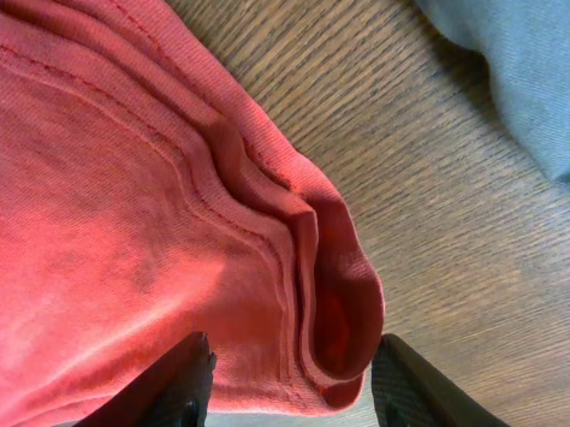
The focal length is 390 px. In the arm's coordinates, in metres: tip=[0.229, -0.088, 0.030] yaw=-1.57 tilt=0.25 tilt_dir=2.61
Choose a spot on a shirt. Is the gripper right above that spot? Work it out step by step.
Shirt: pixel (90, 200)
Where the gripper would land: (303, 268)
Gap right in the picture: about -0.068 m
Gap up in the picture: about 0.014 m
Picture right, in the arm's axes = (cos(yaw), sin(yaw)) = (cos(-1.57), sin(-1.57)) = (0.001, -1.000)
Picture up, in the arm's axes = (-sin(yaw), cos(yaw)) = (1.000, 0.001)
Move = gap right * picture right + gap up * picture up = -0.068 * (0.001, -1.000) + 0.014 * (1.000, 0.001) = (0.014, 0.068) m
Goal = tip + move = (0.229, -0.088) + (0.014, 0.068) = (0.243, -0.020) m
Length of the move = sqrt(0.014^2 + 0.068^2) = 0.069 m
Lined up (within 0.02 m)? 0.069 >= 0.02, so no
